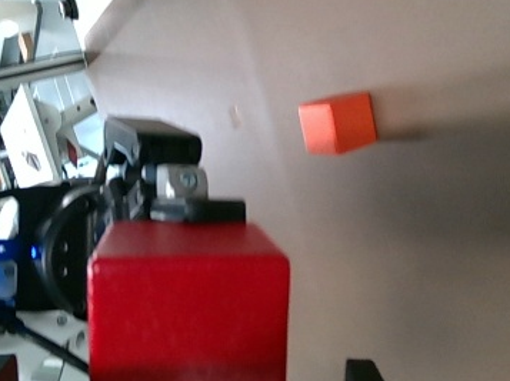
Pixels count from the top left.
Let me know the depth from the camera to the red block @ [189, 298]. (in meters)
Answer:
I'd say 0.155m.
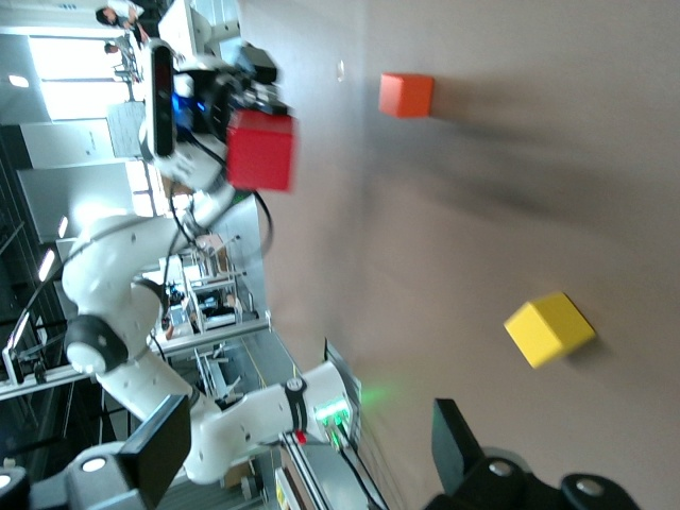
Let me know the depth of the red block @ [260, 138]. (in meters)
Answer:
I'd say 0.346m.
